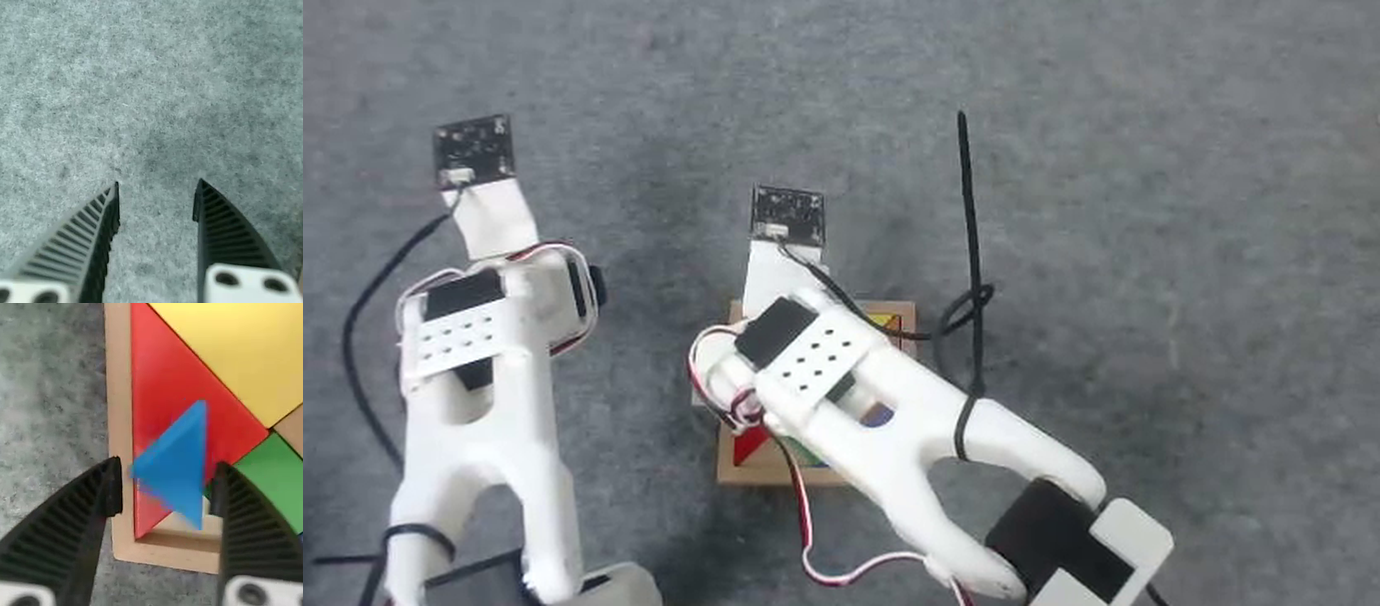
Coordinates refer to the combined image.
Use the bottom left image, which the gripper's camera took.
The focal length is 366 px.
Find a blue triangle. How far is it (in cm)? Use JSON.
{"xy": [180, 459], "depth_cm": 14.1}
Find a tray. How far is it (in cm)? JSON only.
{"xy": [117, 363], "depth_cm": 13.9}
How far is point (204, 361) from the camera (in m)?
0.133
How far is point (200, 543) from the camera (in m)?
0.154
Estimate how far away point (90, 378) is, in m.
0.152
